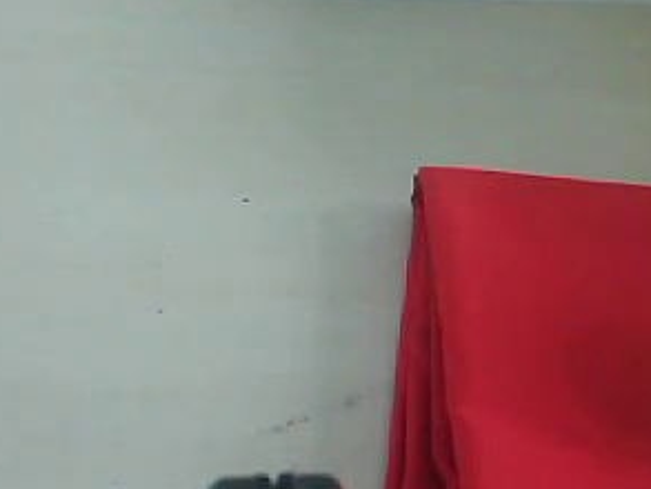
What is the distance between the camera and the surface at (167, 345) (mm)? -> Its depth is about 392 mm.
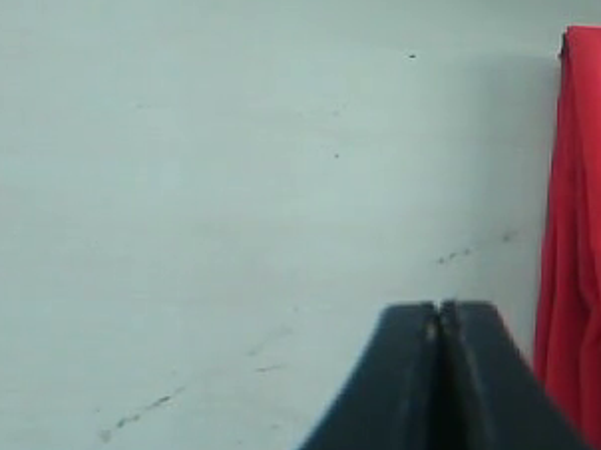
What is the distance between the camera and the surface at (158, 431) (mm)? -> Its depth is about 320 mm.
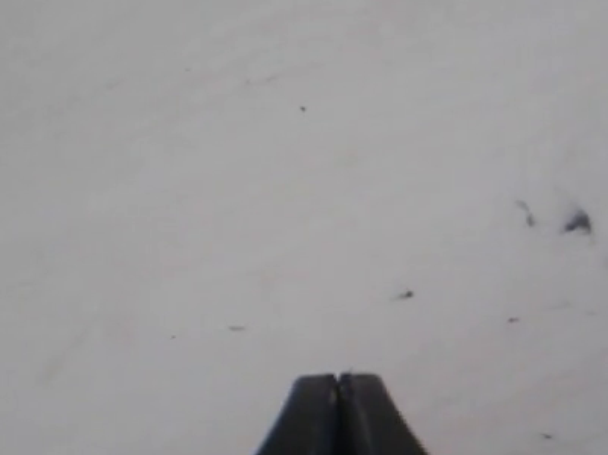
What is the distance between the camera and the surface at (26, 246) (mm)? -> Its depth is about 217 mm.
